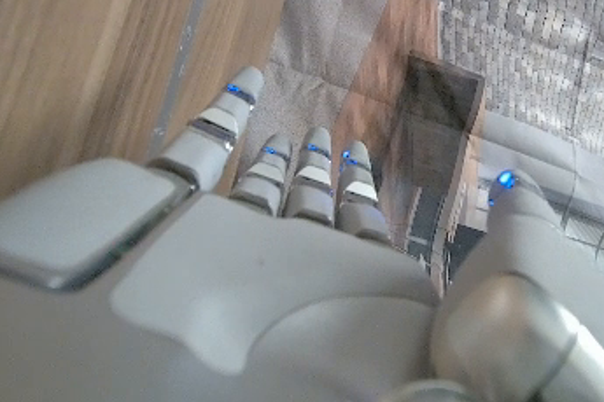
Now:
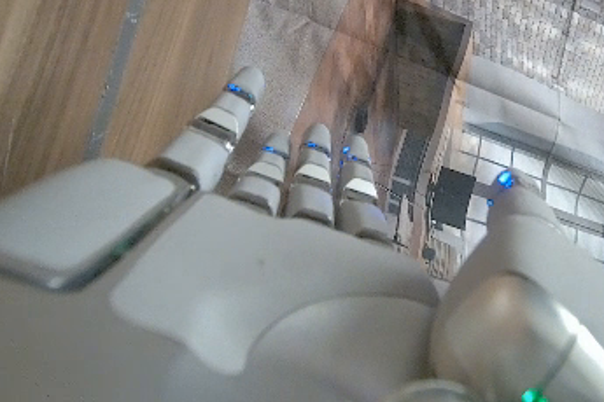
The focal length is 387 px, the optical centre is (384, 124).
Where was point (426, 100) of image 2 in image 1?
[440, 157]
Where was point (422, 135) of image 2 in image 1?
[438, 192]
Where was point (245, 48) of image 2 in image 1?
[261, 112]
